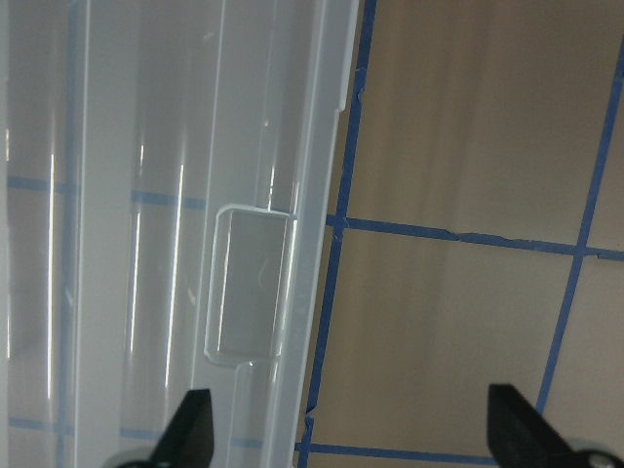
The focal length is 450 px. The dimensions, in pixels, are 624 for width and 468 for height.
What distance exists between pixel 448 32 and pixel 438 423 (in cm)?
38.4

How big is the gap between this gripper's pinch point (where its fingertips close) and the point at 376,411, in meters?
0.334

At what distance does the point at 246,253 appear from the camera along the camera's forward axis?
1.387 ft

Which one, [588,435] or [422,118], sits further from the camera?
[588,435]

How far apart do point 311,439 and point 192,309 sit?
18.4cm

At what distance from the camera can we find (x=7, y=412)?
43.7 cm

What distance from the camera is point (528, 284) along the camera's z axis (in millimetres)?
447

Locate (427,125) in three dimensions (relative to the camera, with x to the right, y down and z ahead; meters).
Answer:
(0.100, -0.096, 0.409)

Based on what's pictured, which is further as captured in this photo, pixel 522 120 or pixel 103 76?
pixel 522 120

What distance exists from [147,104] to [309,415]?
33.7 centimetres

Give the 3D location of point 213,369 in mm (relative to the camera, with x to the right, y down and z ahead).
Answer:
(-103, 136, 444)

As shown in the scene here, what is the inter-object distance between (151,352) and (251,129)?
9.23 inches

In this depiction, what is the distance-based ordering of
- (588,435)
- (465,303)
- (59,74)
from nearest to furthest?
(59,74) < (465,303) < (588,435)

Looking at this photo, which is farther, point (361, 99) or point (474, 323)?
point (474, 323)

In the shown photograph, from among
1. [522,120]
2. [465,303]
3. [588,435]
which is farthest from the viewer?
[588,435]

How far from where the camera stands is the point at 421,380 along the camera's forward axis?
18.15 inches

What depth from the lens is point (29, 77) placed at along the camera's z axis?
1.244ft

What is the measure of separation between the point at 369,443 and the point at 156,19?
453 mm

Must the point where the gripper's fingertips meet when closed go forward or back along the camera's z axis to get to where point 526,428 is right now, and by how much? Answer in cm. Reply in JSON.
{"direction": "back", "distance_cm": 4.1}

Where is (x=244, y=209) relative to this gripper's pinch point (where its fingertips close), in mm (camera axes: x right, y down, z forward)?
(-78, -80, 254)

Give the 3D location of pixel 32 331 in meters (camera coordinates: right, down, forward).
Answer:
(-0.269, 0.095, 0.424)

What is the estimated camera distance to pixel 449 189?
0.423m

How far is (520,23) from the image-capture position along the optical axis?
39.7cm

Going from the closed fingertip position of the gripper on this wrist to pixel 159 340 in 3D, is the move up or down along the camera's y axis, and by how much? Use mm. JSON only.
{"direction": "down", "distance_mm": 46}

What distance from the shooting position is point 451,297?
0.445 m

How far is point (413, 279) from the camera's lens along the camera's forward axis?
1.438 ft

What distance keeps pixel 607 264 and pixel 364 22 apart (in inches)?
13.14
